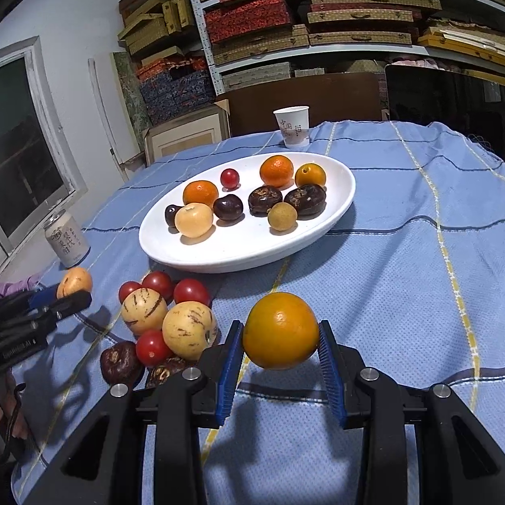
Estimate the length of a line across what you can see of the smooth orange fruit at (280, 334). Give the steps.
True size ≈ 3.6 cm
Opposite edges: (278, 369), (284, 292)
Apparent size = √((284 - 278)² + (369 - 292)²) = 77 px
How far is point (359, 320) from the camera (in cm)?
16.0
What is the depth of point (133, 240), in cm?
31.9
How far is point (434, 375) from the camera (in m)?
0.121
